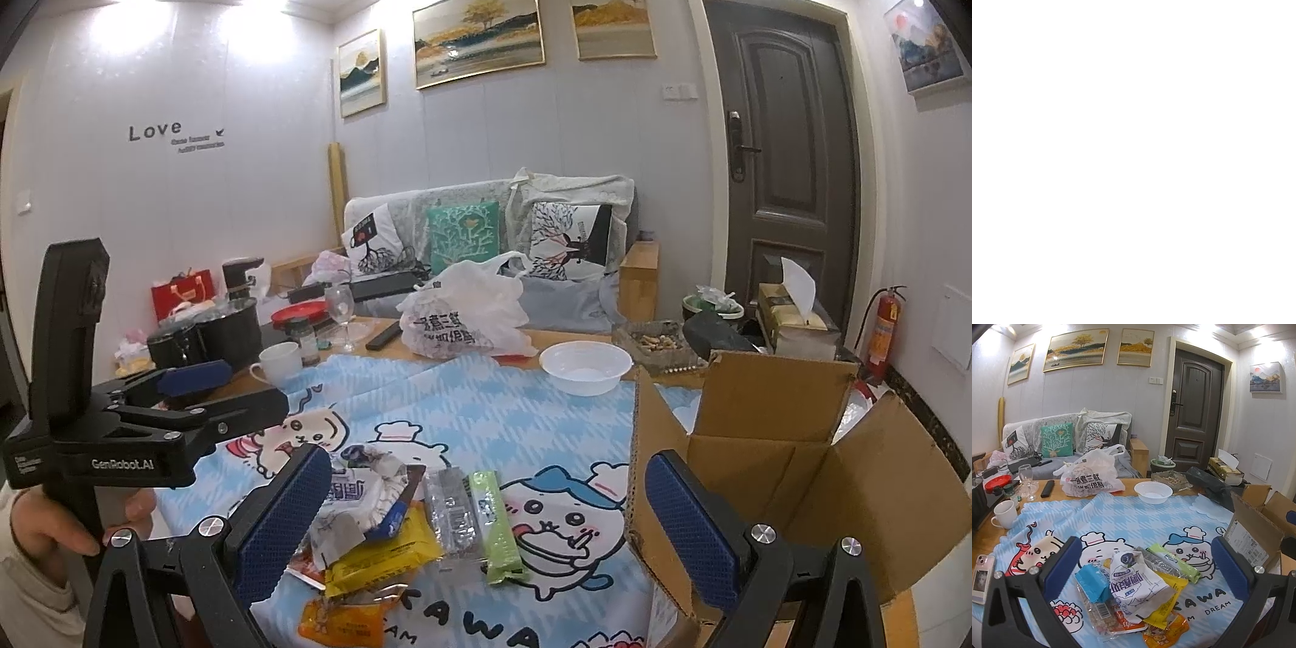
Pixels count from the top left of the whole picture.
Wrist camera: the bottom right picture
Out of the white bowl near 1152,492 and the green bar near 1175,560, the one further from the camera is the white bowl.
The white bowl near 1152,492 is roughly 5.4 in across.
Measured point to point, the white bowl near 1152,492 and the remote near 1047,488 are 17.8 in apart.
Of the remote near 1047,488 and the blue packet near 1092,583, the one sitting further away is the remote.
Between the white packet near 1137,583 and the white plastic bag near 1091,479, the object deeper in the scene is the white plastic bag.
